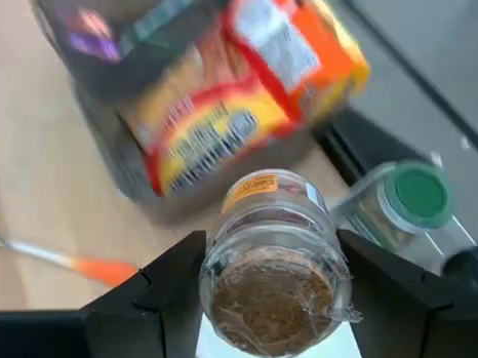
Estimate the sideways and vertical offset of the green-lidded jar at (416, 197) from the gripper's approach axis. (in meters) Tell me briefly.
Move the gripper 0.100 meters right and 0.022 meters down.
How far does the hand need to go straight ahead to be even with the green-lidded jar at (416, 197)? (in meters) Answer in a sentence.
Depth-wise, along the approach, the green-lidded jar at (416, 197) lies in front of the fingers by 0.091 meters.
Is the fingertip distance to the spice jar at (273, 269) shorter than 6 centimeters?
Yes
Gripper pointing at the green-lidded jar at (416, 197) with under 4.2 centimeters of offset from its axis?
No
